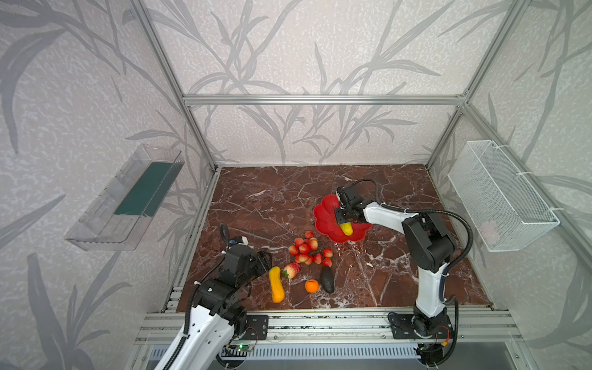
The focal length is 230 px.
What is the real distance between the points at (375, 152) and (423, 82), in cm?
39.5
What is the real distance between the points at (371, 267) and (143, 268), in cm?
81.9
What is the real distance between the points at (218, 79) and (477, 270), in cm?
131.3
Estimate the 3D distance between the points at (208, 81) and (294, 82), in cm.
34.9
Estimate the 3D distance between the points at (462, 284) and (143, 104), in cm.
130.6
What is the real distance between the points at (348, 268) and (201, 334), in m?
0.548
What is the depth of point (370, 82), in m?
0.935
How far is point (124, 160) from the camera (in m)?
0.691
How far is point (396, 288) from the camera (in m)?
0.848
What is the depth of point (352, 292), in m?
0.830
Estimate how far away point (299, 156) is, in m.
1.241
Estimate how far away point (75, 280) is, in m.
0.550
